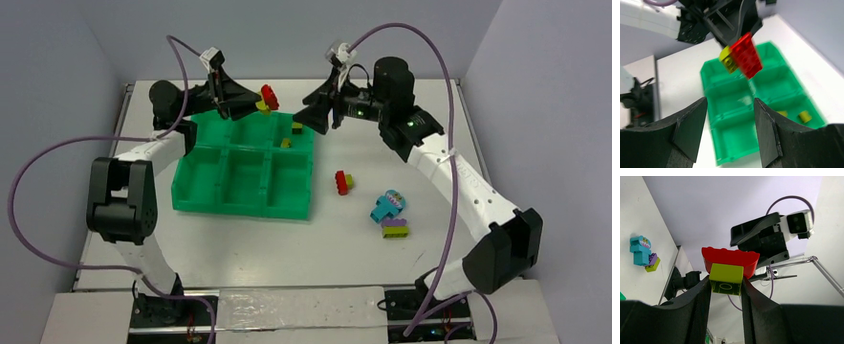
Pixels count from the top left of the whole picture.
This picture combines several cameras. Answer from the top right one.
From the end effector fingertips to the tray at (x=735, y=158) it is 26.9 centimetres.
